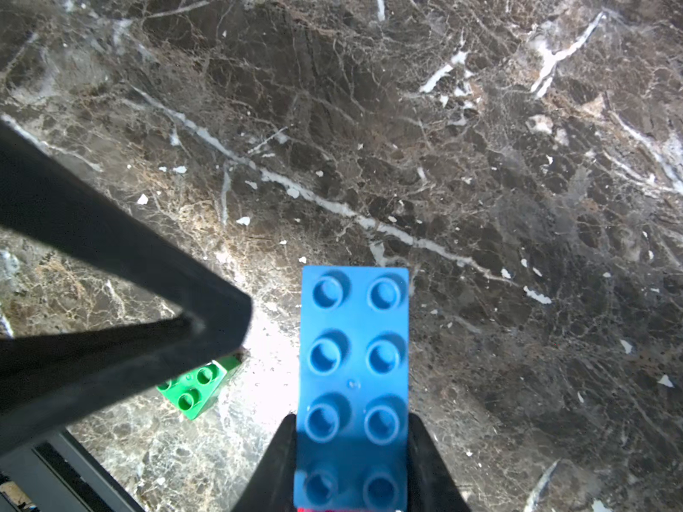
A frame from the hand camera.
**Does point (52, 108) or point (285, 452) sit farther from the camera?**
point (52, 108)

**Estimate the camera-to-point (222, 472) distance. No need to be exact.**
approx. 172 millimetres

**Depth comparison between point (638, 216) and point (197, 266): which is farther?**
point (638, 216)

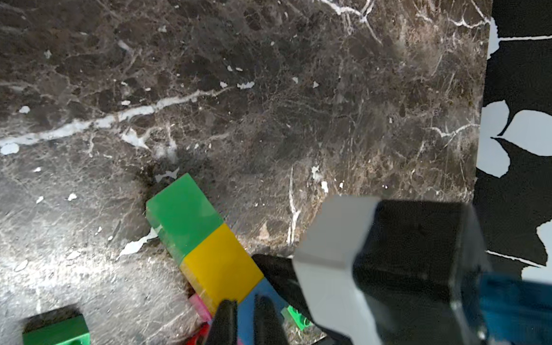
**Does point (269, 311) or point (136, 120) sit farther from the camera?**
point (136, 120)

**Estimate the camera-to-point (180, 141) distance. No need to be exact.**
approx. 225 millimetres

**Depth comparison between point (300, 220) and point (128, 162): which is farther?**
point (300, 220)

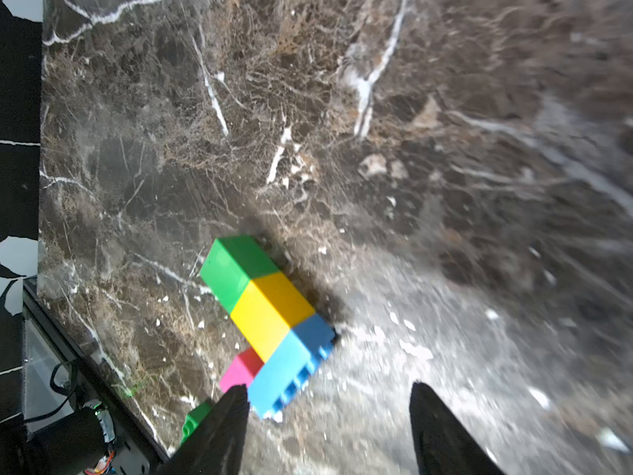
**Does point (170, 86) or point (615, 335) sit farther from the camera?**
point (170, 86)

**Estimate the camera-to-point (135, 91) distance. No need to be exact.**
approx. 272 millimetres

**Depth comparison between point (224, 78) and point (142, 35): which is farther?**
point (142, 35)

